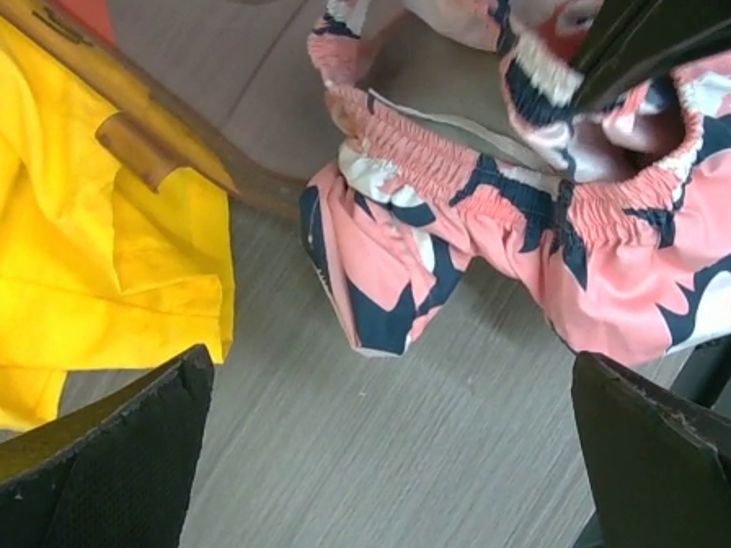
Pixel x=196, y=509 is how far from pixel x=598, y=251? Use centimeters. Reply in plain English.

Measured point to point, pixel x=598, y=251 and pixel x=196, y=509 are 29.0 centimeters apart.

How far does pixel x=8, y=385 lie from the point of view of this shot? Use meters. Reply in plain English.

The distance between the lens and pixel x=8, y=385 is 0.381 meters.

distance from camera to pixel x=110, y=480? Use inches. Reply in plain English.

The depth of pixel x=110, y=480 is 3.8 inches.

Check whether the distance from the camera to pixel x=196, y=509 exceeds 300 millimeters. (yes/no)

yes

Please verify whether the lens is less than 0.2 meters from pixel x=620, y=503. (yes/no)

yes

